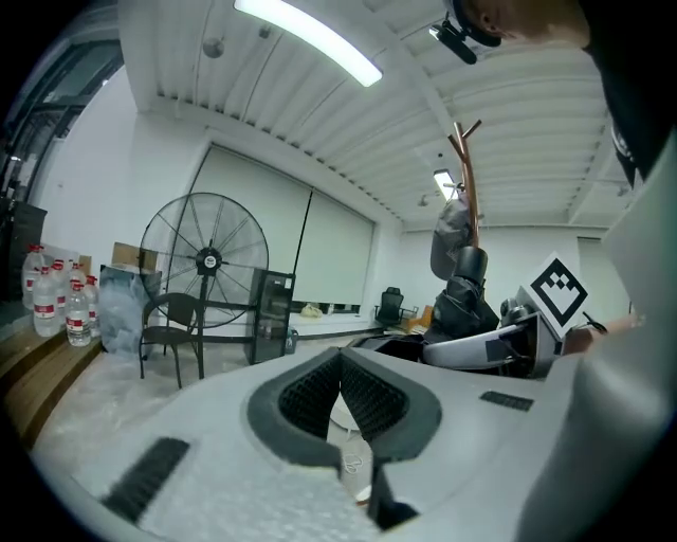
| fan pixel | (205,259) |
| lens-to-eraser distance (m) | No eraser in view. |
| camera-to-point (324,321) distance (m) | 2.76 |
